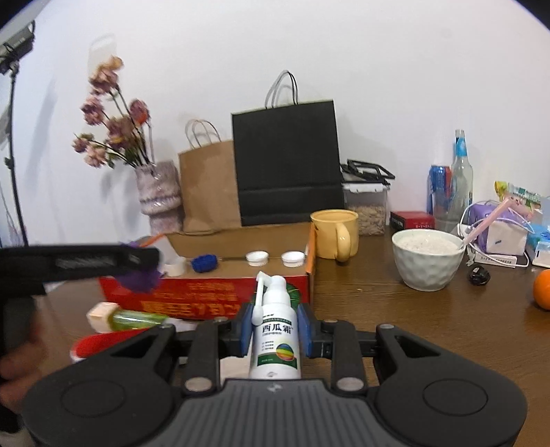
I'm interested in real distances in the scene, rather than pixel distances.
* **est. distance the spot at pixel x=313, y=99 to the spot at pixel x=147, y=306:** 61.8 centimetres.
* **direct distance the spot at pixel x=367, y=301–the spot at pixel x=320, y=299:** 6.6 centimetres.
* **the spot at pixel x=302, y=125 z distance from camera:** 55.8 centimetres.
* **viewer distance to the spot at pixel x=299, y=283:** 27.9 centimetres.
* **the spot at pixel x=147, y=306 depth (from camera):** 32.6 centimetres.
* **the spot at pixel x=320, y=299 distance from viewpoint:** 35.3 centimetres.
